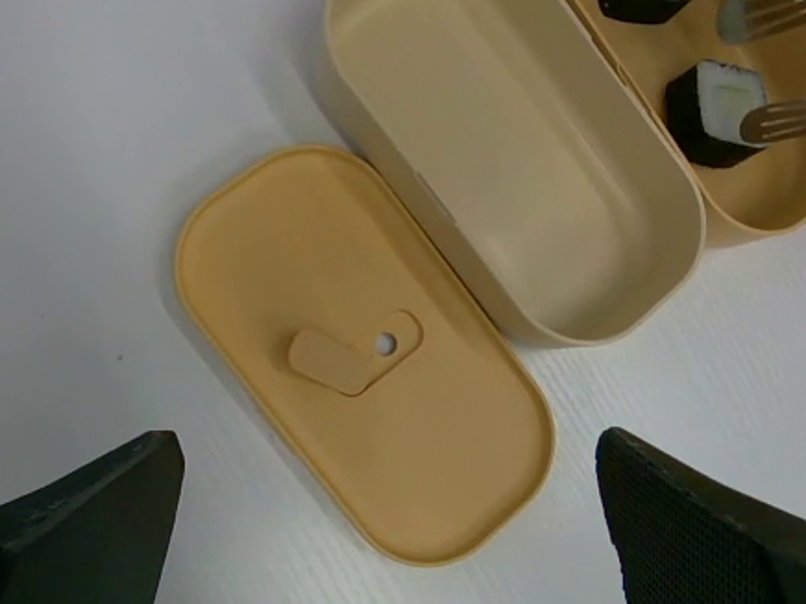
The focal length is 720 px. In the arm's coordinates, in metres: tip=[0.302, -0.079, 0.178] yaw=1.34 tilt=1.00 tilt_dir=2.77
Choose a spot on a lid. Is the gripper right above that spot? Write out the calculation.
Lid: pixel (359, 355)
Spot straight below the gripper: (307, 444)
Error right in the picture: about 0.020 m
Error up in the picture: about 0.038 m
Picture right, in the arm's axes = (cos(yaw), sin(yaw)) = (cos(1.34), sin(1.34)) = (0.229, 0.973)
Picture up, in the arm's axes = (-sin(yaw), cos(yaw)) = (-0.973, 0.229)
Move = error right * picture right + error up * picture up = 0.020 * (0.229, 0.973) + 0.038 * (-0.973, 0.229) = (-0.032, 0.028) m
New position = tip + move = (0.302, -0.079) + (-0.032, 0.028) = (0.270, -0.051) m
Length of the move = sqrt((-0.032)^2 + 0.028^2) = 0.043 m
Lined up (within 0.02 m)? 0.043 >= 0.02, so no
